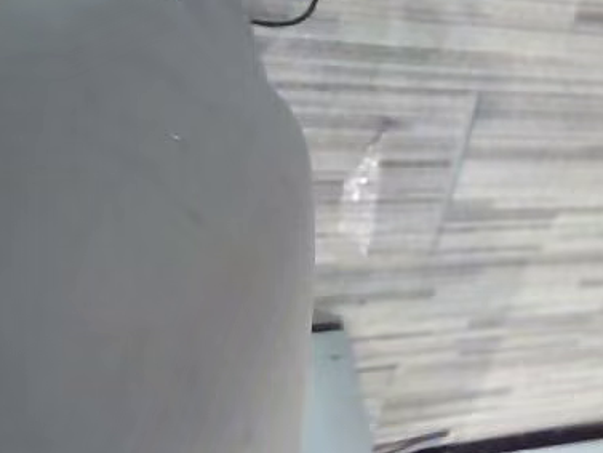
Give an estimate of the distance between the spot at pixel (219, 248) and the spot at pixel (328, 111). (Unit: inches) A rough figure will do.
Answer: 22in
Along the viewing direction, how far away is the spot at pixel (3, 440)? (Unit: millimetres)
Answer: 88mm
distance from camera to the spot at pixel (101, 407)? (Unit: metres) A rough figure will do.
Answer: 0.09m
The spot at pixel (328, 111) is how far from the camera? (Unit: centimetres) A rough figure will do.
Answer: 64cm
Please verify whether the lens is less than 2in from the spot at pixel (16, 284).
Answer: no
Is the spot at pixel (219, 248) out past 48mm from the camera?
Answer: yes
